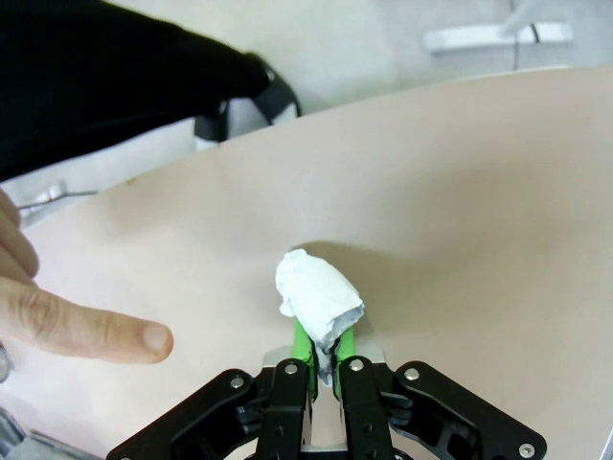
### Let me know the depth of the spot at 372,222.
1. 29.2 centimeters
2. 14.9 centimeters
2. 14.9 centimeters

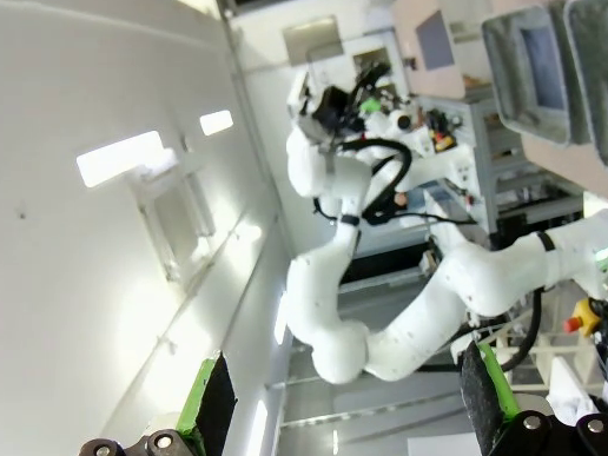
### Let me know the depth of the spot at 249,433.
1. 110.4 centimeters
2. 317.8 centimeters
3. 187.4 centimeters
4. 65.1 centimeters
2. 317.8 centimeters

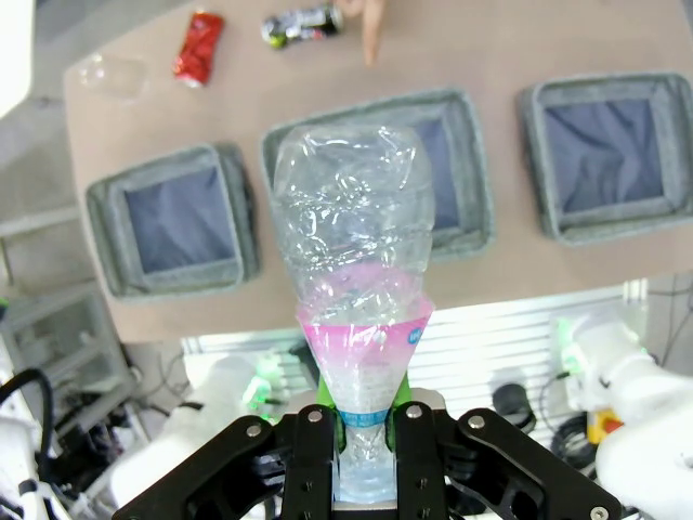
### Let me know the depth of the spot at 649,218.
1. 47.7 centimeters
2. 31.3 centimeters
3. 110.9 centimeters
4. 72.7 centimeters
1. 47.7 centimeters

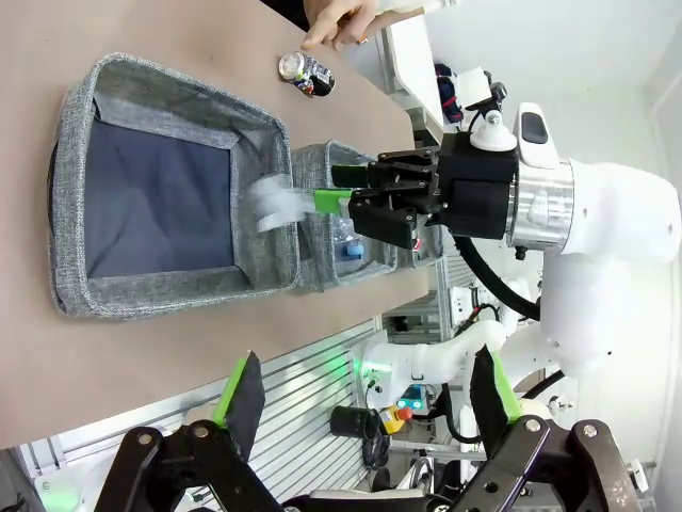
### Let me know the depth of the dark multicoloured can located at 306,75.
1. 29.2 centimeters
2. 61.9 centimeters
2. 61.9 centimeters

